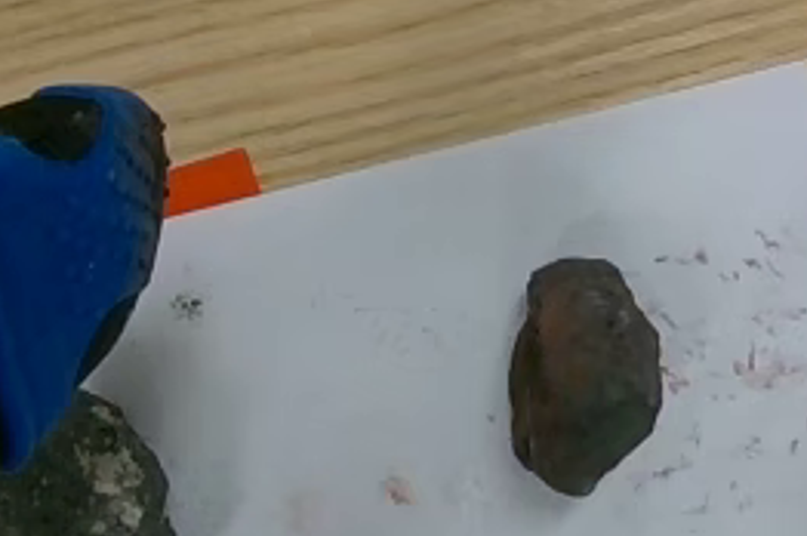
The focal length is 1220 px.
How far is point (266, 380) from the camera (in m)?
0.166
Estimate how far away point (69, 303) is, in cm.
10.0
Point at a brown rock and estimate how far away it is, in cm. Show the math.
Location: (586, 349)
Edge pixels: (585, 260), (585, 494)
Size in pixels = 494 - 260 = 234 px
Physical size ≈ 3.0 cm
Depth = focal length · physical size / size in pixels = 1220 · 3.0 / 234 = 15.6 cm
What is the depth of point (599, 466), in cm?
15.1
